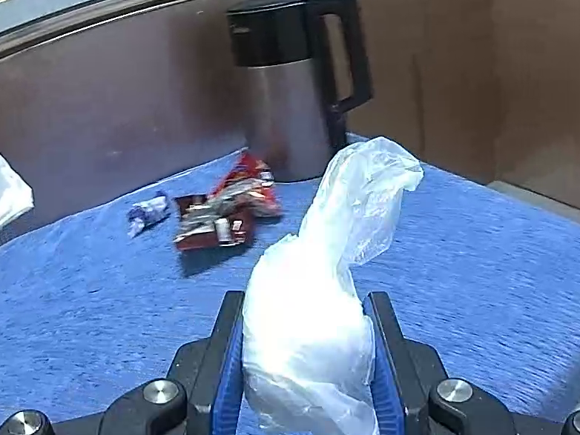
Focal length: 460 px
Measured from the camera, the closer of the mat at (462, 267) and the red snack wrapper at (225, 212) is the mat.
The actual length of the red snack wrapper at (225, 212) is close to 0.083m.
